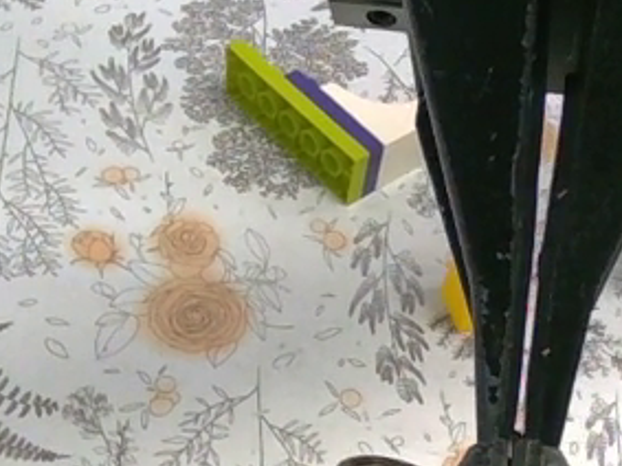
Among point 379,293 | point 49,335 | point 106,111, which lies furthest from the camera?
point 106,111

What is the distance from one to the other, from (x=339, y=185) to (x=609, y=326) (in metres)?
0.152

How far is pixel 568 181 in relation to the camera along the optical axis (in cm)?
13.2

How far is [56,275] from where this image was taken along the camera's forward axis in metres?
0.441

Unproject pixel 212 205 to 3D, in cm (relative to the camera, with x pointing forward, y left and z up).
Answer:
(47.8, 4.4, 1.2)

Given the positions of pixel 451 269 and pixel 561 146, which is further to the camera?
pixel 451 269

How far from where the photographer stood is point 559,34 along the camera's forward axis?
0.125m

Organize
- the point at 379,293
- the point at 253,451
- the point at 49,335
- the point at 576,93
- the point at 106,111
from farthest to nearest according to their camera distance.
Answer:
the point at 106,111 → the point at 379,293 → the point at 49,335 → the point at 253,451 → the point at 576,93

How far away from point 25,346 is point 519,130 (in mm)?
325

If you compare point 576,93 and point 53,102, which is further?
point 53,102

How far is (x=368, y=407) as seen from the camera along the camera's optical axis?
1.343 feet

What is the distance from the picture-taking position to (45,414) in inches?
15.61

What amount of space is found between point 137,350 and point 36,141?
12.8cm

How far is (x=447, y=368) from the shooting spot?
1.401 feet

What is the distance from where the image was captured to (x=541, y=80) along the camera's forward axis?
0.129 meters

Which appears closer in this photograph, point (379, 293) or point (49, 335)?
point (49, 335)

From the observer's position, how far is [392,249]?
47.1 cm

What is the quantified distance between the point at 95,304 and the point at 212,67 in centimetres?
16.6

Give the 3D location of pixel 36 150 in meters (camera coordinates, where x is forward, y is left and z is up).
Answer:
(0.488, 0.123, 0.036)

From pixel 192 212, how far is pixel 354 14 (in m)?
0.287

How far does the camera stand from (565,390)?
147 millimetres

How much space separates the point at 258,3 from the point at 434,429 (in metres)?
0.291

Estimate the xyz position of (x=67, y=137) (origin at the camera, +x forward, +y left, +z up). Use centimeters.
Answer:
(49.6, 11.1, 4.4)
